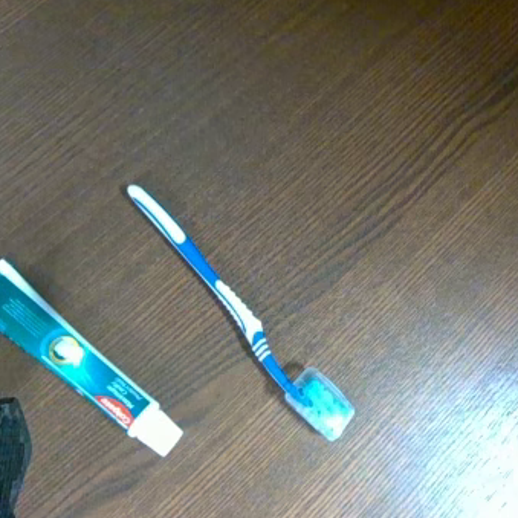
The blue-and-white toothbrush within 50 centimeters of the fingers' ends?
Answer:
Yes
left/right distance from the fingertips to the toothpaste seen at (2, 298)
Use a full sentence.
Answer:
In the left-right direction, the toothpaste is displaced from the claw by 14.9 centimeters left.
Say the depth of the toothpaste. Use a full sentence.
Answer:
The toothpaste has a depth from the camera of 27.9 centimeters.
